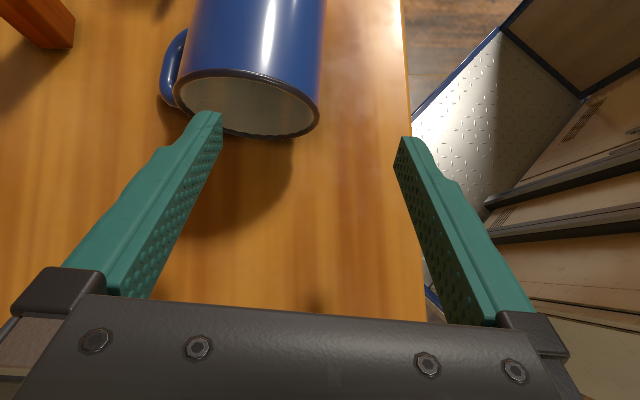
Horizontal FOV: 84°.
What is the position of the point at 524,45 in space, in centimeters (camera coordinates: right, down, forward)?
(60.6, -45.8, 105.8)

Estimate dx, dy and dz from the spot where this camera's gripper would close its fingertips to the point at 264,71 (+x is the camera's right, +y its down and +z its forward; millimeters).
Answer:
(-22, -33, 2)

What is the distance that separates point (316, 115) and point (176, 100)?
0.077 meters

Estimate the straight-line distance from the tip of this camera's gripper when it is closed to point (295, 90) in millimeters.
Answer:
29

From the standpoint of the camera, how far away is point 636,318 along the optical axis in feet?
1.201

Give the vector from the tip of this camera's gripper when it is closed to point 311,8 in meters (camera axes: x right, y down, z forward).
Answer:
(-0.001, -0.075, 0.026)

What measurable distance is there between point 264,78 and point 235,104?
0.079 meters

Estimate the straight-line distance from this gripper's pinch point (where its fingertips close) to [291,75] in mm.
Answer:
36

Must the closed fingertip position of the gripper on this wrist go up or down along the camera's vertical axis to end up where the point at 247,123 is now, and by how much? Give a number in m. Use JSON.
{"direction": "up", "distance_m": 0.024}

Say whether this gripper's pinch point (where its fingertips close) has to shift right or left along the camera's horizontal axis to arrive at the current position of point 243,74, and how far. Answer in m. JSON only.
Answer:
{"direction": "left", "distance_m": 0.031}

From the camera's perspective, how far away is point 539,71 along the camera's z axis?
3.499ft

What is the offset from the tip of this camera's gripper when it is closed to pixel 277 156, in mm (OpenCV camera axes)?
(-25, -2, 75)

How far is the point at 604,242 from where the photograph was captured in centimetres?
48.7

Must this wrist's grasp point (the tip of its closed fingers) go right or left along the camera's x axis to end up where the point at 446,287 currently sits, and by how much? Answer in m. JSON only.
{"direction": "right", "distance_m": 0.040}

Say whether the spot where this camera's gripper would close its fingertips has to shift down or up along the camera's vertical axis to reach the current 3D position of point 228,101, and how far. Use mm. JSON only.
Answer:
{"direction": "up", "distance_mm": 38}

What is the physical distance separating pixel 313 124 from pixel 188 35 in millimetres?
81

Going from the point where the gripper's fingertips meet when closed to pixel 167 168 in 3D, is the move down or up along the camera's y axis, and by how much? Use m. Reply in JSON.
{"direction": "down", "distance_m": 0.017}

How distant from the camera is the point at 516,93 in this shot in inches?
41.22

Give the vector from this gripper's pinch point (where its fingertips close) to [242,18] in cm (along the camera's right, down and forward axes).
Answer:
(-3.3, -6.0, 0.6)

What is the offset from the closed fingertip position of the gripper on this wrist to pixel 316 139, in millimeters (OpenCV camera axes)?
(2, -14, 80)
